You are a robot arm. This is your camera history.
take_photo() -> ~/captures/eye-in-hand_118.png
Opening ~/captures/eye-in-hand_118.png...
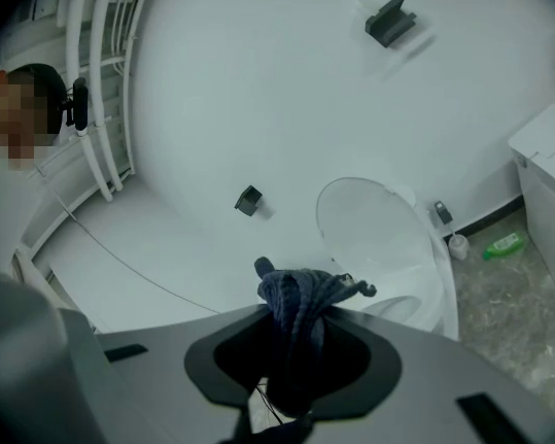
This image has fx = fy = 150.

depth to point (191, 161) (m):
1.100
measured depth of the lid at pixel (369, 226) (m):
0.457
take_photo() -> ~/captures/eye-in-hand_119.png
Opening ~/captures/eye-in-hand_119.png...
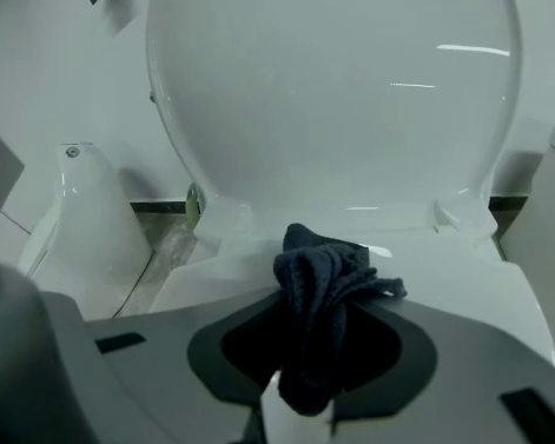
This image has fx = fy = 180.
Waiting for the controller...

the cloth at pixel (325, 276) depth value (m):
0.090
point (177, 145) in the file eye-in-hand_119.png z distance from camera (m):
0.172
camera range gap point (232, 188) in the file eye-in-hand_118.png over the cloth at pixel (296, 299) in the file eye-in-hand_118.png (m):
1.004
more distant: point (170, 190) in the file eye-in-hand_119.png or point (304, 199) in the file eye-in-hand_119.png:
point (170, 190) in the file eye-in-hand_119.png
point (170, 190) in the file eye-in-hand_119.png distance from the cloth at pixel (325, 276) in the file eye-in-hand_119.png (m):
0.967
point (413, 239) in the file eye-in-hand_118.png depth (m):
0.375
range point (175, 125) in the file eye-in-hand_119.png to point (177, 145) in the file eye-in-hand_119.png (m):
0.021
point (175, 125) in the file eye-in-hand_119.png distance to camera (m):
0.158
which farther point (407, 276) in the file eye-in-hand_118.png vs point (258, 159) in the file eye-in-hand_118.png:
point (258, 159) in the file eye-in-hand_118.png
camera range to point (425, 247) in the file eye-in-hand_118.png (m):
0.358
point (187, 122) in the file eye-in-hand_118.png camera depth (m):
0.887
